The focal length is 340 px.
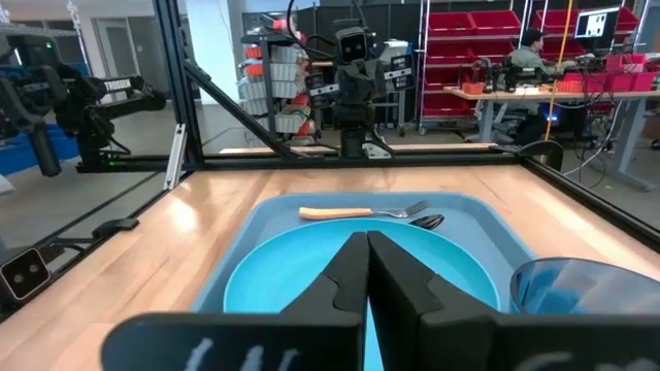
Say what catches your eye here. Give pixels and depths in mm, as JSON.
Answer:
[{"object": "plate", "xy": [299, 266], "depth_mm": 382}]

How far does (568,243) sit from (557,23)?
472.7 centimetres

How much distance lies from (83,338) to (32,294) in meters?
0.110

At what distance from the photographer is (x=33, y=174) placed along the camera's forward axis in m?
3.044

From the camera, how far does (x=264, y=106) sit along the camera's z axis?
107.27 inches

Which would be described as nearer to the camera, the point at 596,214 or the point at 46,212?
the point at 596,214

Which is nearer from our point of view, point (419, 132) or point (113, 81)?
point (113, 81)

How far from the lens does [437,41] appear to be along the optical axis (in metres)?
4.179

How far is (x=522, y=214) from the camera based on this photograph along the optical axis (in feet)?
1.655

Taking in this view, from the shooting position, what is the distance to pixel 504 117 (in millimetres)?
3158

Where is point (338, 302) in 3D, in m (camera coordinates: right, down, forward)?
(0.001, 0.021, 0.061)

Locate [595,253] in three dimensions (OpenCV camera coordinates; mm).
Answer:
(322, 80, 404)

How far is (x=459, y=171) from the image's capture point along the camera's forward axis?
69.9 cm

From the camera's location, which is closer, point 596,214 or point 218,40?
point 596,214

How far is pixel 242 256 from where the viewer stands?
1.327 ft

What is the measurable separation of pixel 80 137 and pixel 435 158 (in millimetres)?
786

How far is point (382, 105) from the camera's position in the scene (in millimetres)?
4607

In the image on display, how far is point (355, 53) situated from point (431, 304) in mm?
548
